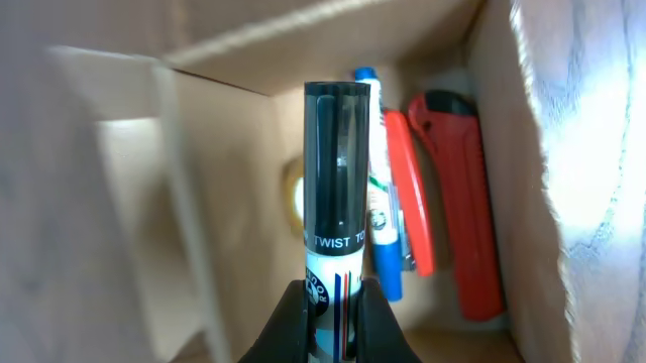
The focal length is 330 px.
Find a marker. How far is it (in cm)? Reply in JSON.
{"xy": [335, 161], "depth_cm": 7.2}
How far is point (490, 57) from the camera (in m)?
0.14
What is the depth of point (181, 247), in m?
0.27
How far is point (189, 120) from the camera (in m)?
0.15
